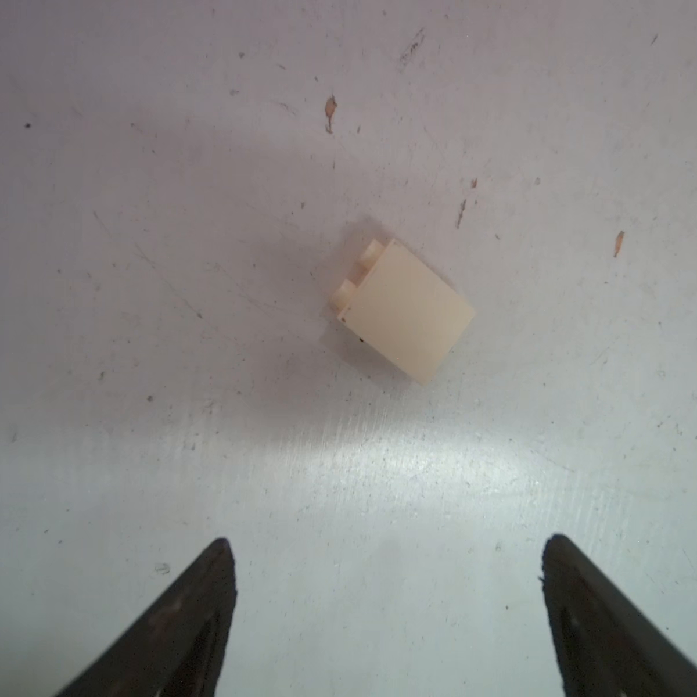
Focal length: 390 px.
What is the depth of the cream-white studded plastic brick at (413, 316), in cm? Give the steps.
True size ≈ 3.8 cm
Endpoints: (363, 277), (452, 346)
Size in pixels = √((452 − 363)² + (346 − 277)²) = 113 px
Depth = focal length × true size / size in pixels = 390 × 3.8 / 113 = 13.1 cm
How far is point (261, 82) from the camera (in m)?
0.127
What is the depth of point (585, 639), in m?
0.074
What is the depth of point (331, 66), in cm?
13.0
